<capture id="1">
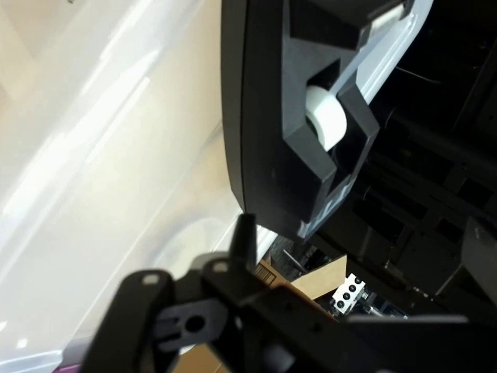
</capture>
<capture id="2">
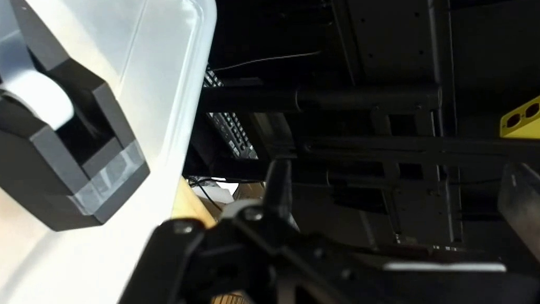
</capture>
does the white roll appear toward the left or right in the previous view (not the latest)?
Right.
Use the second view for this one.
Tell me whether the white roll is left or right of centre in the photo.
Left.
